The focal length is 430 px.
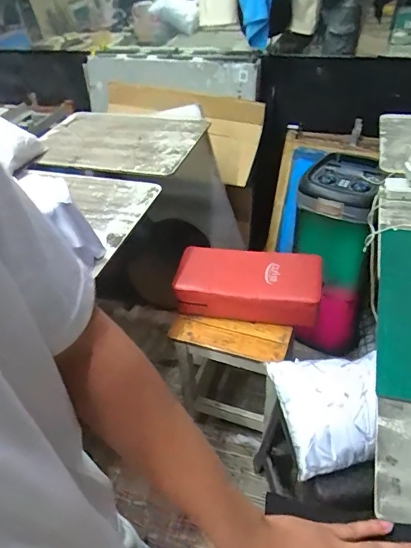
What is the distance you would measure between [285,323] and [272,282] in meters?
0.12

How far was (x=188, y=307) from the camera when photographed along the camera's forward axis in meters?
1.22

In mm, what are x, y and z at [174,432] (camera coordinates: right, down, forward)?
(-28, 144, 389)

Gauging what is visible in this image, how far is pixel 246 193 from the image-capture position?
67.88 inches

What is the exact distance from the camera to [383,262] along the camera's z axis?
0.98m

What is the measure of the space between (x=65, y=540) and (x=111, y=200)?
0.93 metres

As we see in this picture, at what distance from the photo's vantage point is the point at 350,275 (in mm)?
1366

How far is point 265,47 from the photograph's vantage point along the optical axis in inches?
63.17

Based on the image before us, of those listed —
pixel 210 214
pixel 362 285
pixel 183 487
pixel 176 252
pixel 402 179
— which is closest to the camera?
pixel 183 487

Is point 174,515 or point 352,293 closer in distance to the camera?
point 174,515

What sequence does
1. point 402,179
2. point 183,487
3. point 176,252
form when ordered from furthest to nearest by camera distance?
point 176,252 > point 402,179 > point 183,487

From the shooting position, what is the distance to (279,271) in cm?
119.2

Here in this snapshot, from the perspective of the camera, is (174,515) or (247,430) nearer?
(174,515)

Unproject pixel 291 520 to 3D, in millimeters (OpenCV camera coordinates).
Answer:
(85, 244, 431)

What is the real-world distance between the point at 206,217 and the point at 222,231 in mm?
91

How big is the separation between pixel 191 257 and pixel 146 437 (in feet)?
2.93

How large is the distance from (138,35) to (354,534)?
255.9 cm

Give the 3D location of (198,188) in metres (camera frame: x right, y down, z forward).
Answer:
(-0.027, -0.342, 1.696)

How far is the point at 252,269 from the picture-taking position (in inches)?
48.43

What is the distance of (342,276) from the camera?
54.81 inches

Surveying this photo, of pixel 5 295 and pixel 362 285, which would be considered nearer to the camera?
pixel 5 295

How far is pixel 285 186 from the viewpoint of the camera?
1820mm

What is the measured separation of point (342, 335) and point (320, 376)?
0.60 metres
